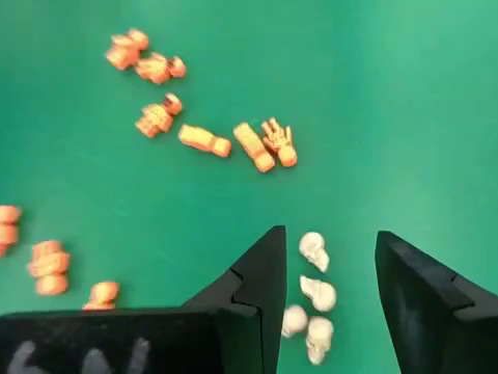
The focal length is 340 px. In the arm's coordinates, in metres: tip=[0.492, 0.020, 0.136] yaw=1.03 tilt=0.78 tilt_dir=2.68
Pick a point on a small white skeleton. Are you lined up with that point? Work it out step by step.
Small white skeleton: at (312, 242)
Where the gripper would land if lowered vertically: (328, 289)
Offset right in the image ≈ -0.009 m
Offset up in the image ≈ 0.029 m
Image right, in the arm's axes = (cos(yaw), sin(yaw)) = (cos(1.03), sin(1.03)) = (0.515, 0.857)
Image up, in the arm's axes = (-sin(yaw), cos(yaw)) = (-0.857, 0.515)
Move = offset right * image right + offset up * image up = -0.009 * (0.515, 0.857) + 0.029 * (-0.857, 0.515) = (-0.029, 0.007) m
Goal = tip + move = (0.492, 0.020) + (-0.029, 0.007) = (0.463, 0.027) m
Distance to move = sqrt((-0.029)^2 + 0.007^2) = 0.030 m
Lined up (within 0.02 m)? 0.030 >= 0.02, so no
